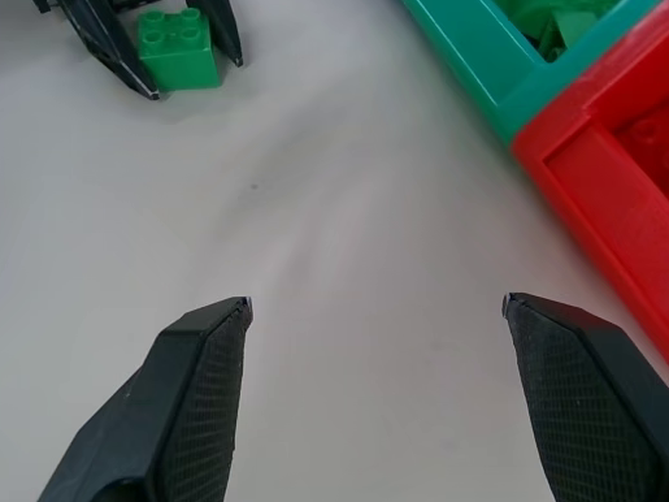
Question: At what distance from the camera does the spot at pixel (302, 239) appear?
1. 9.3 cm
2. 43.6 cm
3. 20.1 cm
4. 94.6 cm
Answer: 3

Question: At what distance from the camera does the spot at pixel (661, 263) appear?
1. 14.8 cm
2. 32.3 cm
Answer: 1

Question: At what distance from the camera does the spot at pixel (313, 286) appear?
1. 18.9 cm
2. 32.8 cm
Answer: 1

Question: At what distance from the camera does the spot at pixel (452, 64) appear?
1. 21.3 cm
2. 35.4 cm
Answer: 1

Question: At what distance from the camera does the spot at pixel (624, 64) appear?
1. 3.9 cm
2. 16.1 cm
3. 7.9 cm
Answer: 2

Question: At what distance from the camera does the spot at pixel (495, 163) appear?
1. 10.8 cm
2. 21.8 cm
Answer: 2

